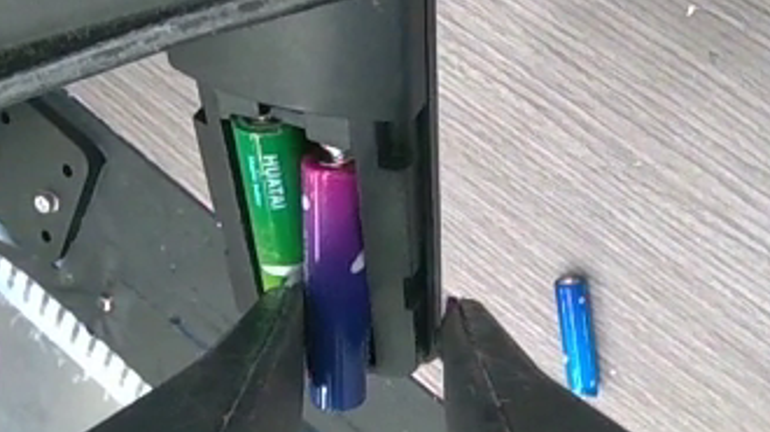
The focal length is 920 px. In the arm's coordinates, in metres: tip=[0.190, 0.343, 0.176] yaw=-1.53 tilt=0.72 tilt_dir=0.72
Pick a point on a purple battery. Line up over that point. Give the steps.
Purple battery: at (334, 288)
Where the gripper would land: (371, 310)
Error right in the picture ≈ 0.000 m
Error up in the picture ≈ 0.008 m
Picture right, in the arm's axes = (cos(yaw), sin(yaw)) = (cos(-1.53), sin(-1.53)) = (0.041, -0.999)
Picture up, in the arm's axes = (-sin(yaw), cos(yaw)) = (0.999, 0.041)
Move = error right · picture right + error up · picture up = 0.000 · (0.041, -0.999) + 0.008 · (0.999, 0.041) = (0.008, 0.000) m
Goal = tip + move = (0.190, 0.343) + (0.008, 0.000) = (0.198, 0.343) m
Length of the move = √(0.008² + 0.000²) = 0.008 m
Lined up before the move (within 0.02 m)? 0.008 < 0.02, so yes
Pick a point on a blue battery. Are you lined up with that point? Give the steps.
Blue battery: at (575, 311)
Where the gripper would land: (371, 310)
Error right in the picture ≈ -0.011 m, after correcting for the viewing angle (in raw pixels, the point is right of the landing spot)
Error up in the picture ≈ -0.068 m
Picture right, in the arm's axes = (cos(yaw), sin(yaw)) = (cos(-1.53), sin(-1.53)) = (0.041, -0.999)
Picture up, in the arm's axes = (-sin(yaw), cos(yaw)) = (0.999, 0.041)
Move = error right · picture right + error up · picture up = -0.011 · (0.041, -0.999) + (-0.068) · (0.999, 0.041) = (-0.068, 0.008) m
Goal = tip + move = (0.190, 0.343) + (-0.068, 0.008) = (0.122, 0.351) m
Length of the move = √((-0.068)² + 0.008²) = 0.068 m
Lined up (within 0.02 m)? 0.068 ≥ 0.02, so no
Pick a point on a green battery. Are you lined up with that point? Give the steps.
Green battery: at (269, 148)
Where the gripper would land: (371, 310)
Error right in the picture ≈ -0.007 m
Error up in the picture ≈ 0.030 m
Picture right, in the arm's axes = (cos(yaw), sin(yaw)) = (cos(-1.53), sin(-1.53)) = (0.041, -0.999)
Picture up, in the arm's axes = (-sin(yaw), cos(yaw)) = (0.999, 0.041)
Move = error right · picture right + error up · picture up = -0.007 · (0.041, -0.999) + 0.030 · (0.999, 0.041) = (0.030, 0.008) m
Goal = tip + move = (0.190, 0.343) + (0.030, 0.008) = (0.220, 0.351) m
Length of the move = √(0.030² + 0.008²) = 0.031 m
Lined up (within 0.02 m)? 0.031 ≥ 0.02, so no
